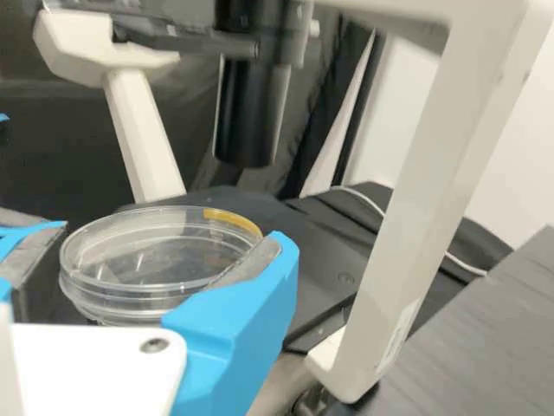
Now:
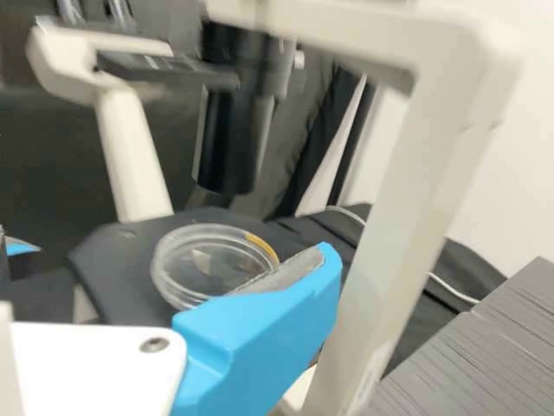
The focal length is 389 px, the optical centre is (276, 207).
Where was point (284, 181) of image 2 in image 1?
[287, 163]
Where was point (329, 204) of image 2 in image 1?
[333, 184]
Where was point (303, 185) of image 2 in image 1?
[306, 167]
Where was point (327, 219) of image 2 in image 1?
[333, 199]
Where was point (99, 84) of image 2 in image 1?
[108, 64]
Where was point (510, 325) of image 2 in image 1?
[524, 290]
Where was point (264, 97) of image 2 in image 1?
[281, 65]
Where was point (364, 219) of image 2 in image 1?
[370, 198]
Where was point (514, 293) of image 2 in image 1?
[527, 260]
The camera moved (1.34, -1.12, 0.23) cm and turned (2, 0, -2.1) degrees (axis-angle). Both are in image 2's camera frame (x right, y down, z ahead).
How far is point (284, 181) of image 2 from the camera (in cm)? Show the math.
Match in image 1: (287, 163)
Lens distortion: small
With the camera's turn undone = (287, 163) rotated by (-2, 0, 2.1) degrees = (288, 177)
Disparity in x = 288 - 284 = 4 px, too small to triangulate
Depth ~ 118.1 cm
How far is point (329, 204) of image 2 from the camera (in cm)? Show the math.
Match in image 1: (333, 184)
Lens distortion: small
With the camera's turn undone = (333, 184) rotated by (-2, 0, 2.1) degrees = (333, 200)
Disparity in x = 333 - 329 = 4 px, too small to triangulate
Depth ~ 106.0 cm
